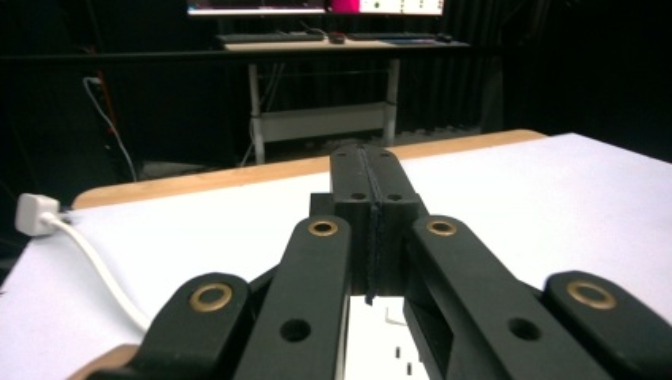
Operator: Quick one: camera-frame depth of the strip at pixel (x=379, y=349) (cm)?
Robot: It's 19.9 centimetres away.
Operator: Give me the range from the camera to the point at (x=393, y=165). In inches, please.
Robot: I'd estimate 4.2 inches.
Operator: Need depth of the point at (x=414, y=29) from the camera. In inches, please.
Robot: Estimated at 79.1 inches.
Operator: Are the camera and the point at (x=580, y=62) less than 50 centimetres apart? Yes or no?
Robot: No
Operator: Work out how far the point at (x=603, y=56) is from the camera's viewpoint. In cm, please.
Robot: 111.5 centimetres from the camera.
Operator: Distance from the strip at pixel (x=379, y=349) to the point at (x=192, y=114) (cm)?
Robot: ~202.9 centimetres
